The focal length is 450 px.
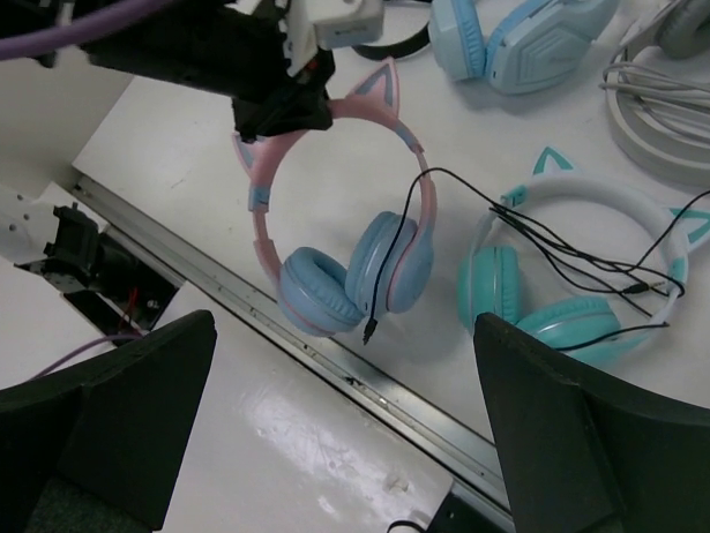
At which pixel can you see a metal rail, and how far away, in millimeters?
(361, 374), 478 millimeters

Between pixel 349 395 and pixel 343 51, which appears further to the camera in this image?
pixel 343 51

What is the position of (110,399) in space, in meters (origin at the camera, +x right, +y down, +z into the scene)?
(-0.048, 0.026, 0.089)

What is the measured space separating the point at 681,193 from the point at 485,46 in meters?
0.241

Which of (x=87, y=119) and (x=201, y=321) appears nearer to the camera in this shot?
(x=201, y=321)

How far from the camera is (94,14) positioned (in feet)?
0.738

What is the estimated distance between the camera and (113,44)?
0.805 ft

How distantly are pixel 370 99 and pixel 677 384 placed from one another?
34.6cm

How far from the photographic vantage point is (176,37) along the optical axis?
10.15 inches

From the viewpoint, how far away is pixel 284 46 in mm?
295

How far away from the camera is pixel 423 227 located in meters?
0.363

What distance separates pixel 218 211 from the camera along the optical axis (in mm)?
629

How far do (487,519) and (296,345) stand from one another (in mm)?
257

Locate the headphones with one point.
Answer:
[316, 292]

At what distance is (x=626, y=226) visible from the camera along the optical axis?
0.425 m

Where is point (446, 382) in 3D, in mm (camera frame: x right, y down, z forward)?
(89, 113, 442)

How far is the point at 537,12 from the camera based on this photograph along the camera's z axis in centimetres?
43.6

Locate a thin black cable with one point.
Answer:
(398, 226)

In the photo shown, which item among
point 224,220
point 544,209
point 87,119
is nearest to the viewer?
point 544,209

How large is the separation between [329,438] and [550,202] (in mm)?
329
